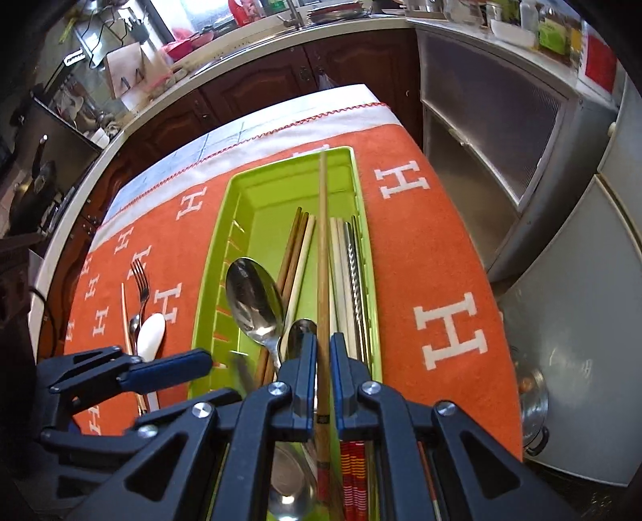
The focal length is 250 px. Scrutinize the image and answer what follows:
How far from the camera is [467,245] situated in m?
0.171

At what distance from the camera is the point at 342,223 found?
0.662 ft

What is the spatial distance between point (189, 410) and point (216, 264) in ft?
0.427

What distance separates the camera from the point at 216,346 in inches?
6.23

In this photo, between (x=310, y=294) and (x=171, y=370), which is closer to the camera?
(x=171, y=370)

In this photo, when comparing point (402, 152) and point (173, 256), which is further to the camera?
point (173, 256)

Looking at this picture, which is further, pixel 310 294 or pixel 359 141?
pixel 359 141

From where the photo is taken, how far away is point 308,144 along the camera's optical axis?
0.281 metres

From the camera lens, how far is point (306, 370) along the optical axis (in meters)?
0.090

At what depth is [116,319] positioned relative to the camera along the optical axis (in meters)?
0.244

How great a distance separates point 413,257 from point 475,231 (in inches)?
26.16

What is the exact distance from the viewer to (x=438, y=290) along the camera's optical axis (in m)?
0.163

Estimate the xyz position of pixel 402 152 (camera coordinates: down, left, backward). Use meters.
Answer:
(-0.135, -0.088, -0.234)

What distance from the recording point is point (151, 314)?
227mm

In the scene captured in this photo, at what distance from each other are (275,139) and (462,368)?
0.349 metres

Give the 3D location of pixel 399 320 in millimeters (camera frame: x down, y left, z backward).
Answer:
(30, -53, -162)

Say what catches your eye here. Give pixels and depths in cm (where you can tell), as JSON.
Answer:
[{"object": "fork", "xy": [139, 280], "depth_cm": 25.7}, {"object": "lime green tray", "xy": [249, 192], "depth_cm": 22.7}, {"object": "white ceramic spoon", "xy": [150, 336], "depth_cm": 19.8}, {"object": "long brown chopstick", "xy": [322, 224]}]
